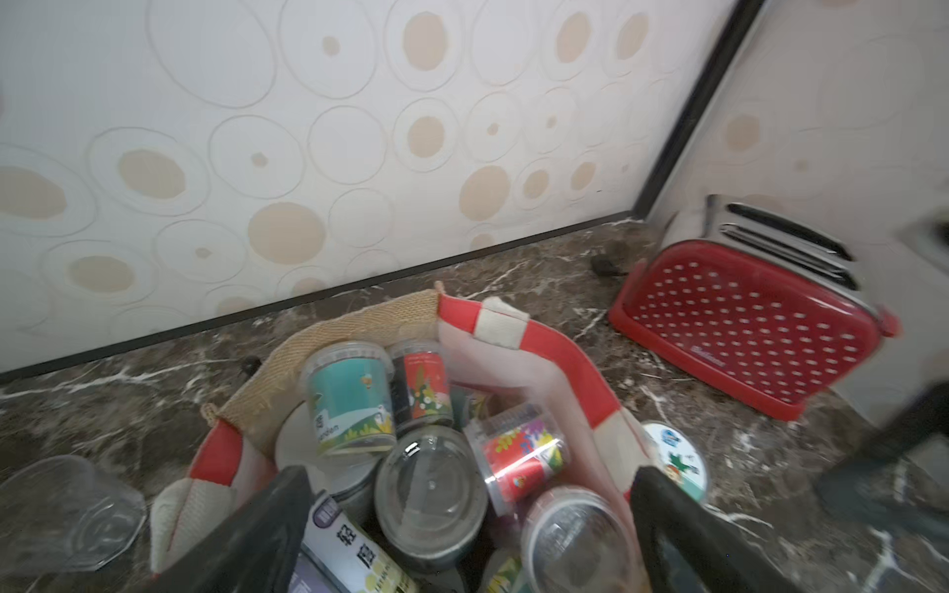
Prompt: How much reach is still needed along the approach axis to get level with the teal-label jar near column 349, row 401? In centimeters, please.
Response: Close to 10.7 cm.

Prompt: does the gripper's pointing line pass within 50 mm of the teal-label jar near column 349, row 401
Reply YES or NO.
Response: NO

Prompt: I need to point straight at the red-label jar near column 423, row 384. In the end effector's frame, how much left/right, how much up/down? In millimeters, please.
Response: Shift 39 mm left and 99 mm down.

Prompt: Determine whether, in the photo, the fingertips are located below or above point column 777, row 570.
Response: In the photo, the fingertips are above point column 777, row 570.

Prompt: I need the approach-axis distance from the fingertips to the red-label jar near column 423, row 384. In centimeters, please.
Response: Approx. 15.5 cm.

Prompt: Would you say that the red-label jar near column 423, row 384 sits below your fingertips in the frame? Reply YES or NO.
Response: NO.

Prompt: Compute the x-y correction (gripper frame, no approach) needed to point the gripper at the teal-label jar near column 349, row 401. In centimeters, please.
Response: Go 8.1 cm left and 7.2 cm down.

